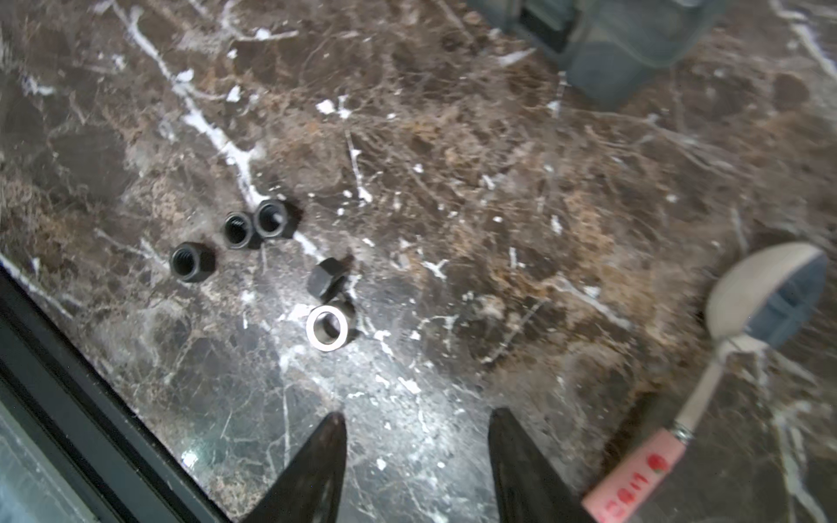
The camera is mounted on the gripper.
<question>If the pink-handled spoon at (634, 480) were picked up and set down at the silver nut at (327, 328), which way would it have moved across the image: left or right?</question>
<answer>left</answer>
<question>If the pink-handled spoon at (634, 480) were slid to the silver nut at (327, 328), which way would it move in the image, down or up?</question>
<answer>up</answer>
